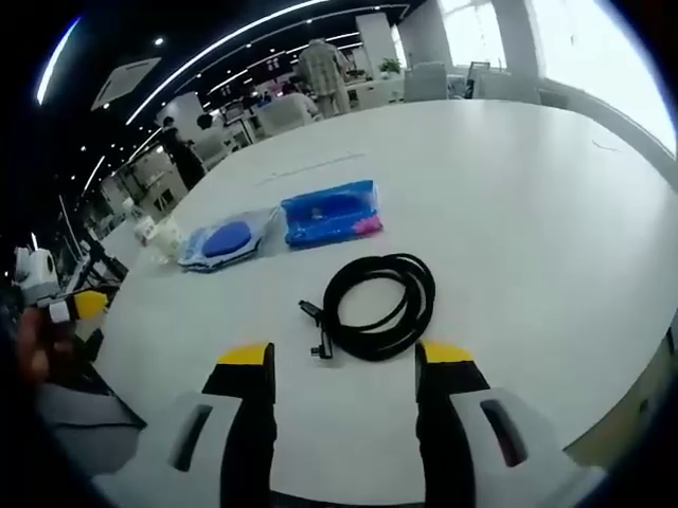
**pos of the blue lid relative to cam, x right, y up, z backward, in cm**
(-18.2, 2.6, -34.5)

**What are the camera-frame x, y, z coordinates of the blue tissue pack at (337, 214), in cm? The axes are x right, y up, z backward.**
(-0.7, 4.9, -29.6)

